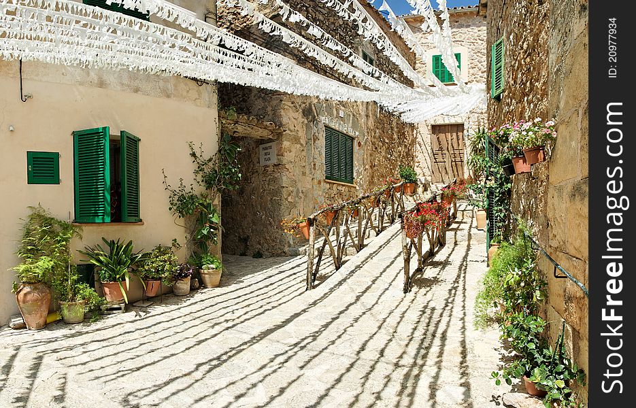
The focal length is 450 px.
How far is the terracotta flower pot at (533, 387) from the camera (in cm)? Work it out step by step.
Edges: (522, 377), (544, 396)
Physical size: about 17.2 cm
Size in the image = sqrt((544 - 522)^2 + (396 - 377)^2) = 29 px
Distance from the camera = focal length * physical size / size in the image = 450 * 17.2 / 29 = 266.9 cm
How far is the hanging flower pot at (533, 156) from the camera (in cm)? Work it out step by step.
Edges: (524, 157), (543, 153)
Physical size: about 12.6 cm
Size in the image = sqrt((543 - 524)^2 + (157 - 153)^2) = 19 px
Distance from the camera = focal length * physical size / size in the image = 450 * 12.6 / 19 = 298.4 cm
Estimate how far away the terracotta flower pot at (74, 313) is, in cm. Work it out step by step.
Edges: (60, 311), (85, 311)
Physical size: about 28.6 cm
Size in the image = 85 - 60 = 25 px
Distance from the camera = focal length * physical size / size in the image = 450 * 28.6 / 25 = 514.8 cm
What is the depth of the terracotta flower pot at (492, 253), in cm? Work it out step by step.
Edges: (498, 243), (487, 266)
Physical size: about 31.6 cm
Size in the image = sqrt((498 - 487)^2 + (266 - 243)^2) = 25 px
Distance from the camera = focal length * physical size / size in the image = 450 * 31.6 / 25 = 568.8 cm
